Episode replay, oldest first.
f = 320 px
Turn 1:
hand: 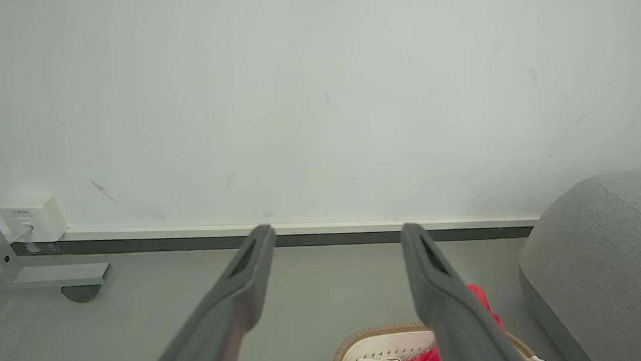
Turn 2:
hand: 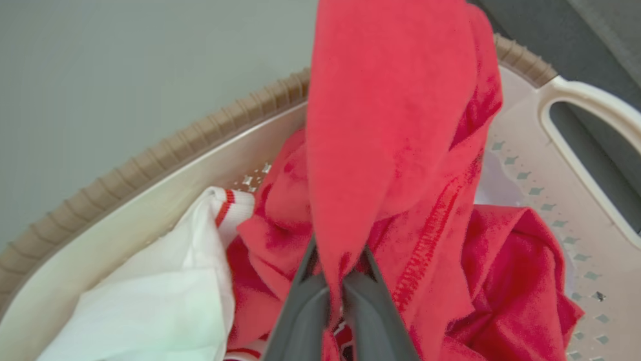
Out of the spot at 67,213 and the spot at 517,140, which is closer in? The spot at 67,213 is nearer the lens.
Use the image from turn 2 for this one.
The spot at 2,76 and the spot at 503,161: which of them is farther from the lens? The spot at 2,76 is further away.
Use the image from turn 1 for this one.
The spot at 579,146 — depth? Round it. Looks like 30 in.
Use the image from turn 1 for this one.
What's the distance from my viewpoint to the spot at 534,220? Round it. About 34 in.
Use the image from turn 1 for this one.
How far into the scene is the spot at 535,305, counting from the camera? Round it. Approximately 23 in.
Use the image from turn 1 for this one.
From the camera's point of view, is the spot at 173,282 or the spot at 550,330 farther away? The spot at 173,282, I'd say.
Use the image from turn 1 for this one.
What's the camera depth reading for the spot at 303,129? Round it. Somewhere near 26 in.
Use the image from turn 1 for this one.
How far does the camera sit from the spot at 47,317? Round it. Around 24 in.
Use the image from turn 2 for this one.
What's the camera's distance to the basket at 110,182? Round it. It's 5 in away.
